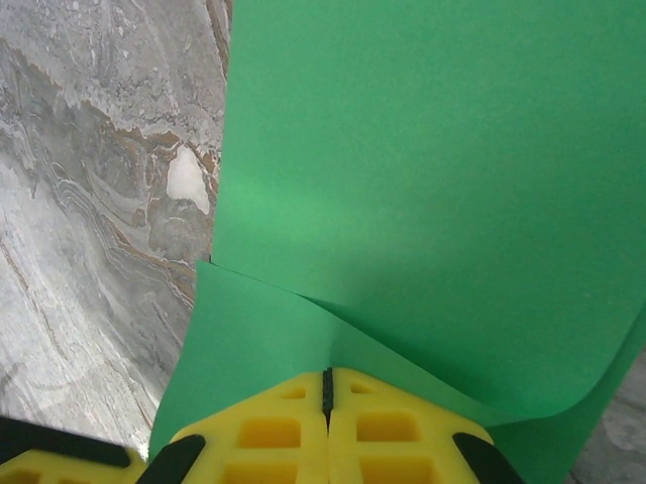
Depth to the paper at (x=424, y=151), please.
about 7.2 cm
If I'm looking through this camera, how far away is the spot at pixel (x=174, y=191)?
about 12.2 cm
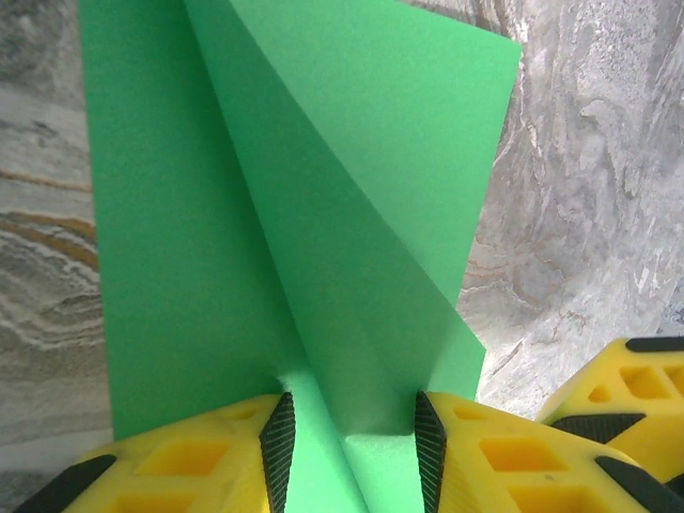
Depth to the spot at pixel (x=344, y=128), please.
about 7.7 cm
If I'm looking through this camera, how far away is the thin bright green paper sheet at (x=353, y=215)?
about 8.0 cm
